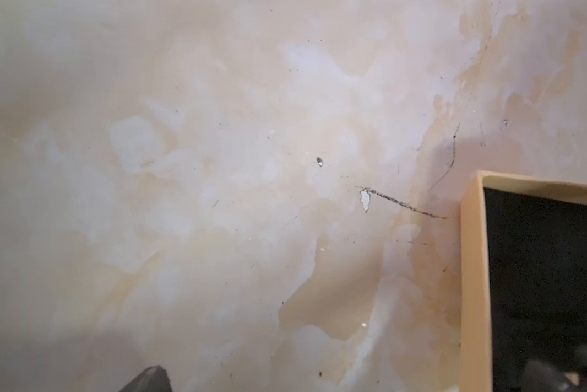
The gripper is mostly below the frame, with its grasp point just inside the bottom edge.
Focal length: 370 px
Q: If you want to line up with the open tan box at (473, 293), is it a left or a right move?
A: Right
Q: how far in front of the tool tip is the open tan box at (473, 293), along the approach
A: 3.1 centimetres
